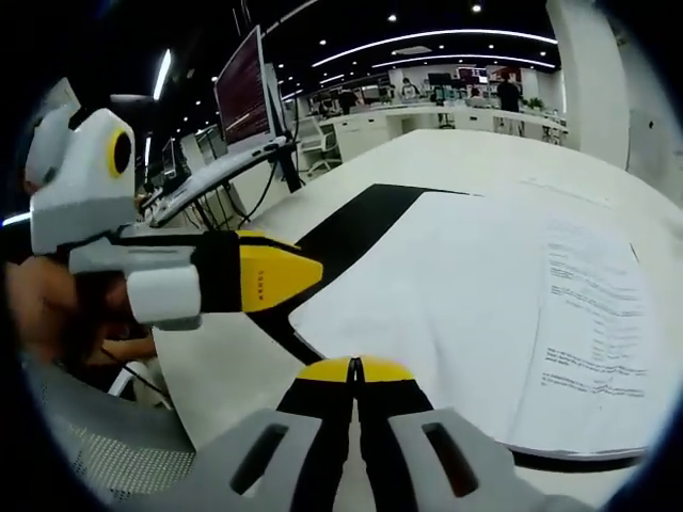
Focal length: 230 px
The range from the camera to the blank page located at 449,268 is 197 millimeters.
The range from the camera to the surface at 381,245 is 253 millimeters.
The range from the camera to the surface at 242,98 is 340 millimeters.
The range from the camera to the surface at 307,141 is 2879 millimeters.
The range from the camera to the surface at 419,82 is 4265 millimeters.
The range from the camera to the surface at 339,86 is 4438 millimeters.
